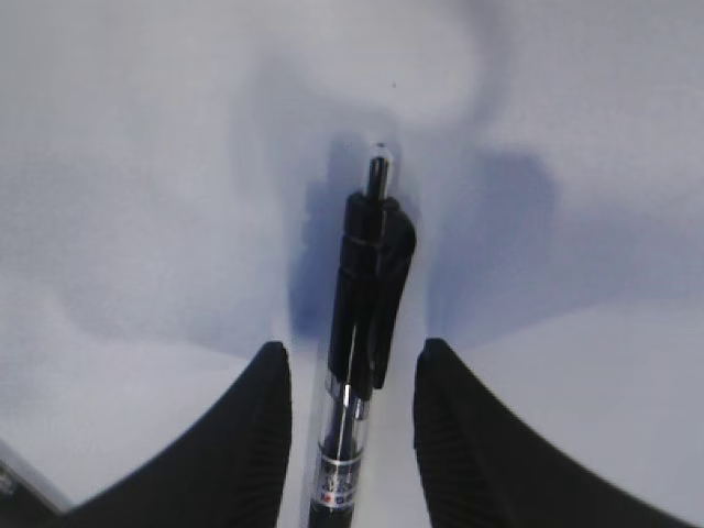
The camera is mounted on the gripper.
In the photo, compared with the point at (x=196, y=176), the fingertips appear lower.
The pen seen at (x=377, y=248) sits 2.6 cm from the gripper's fingertips.
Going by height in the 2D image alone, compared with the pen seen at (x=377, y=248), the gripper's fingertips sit lower.
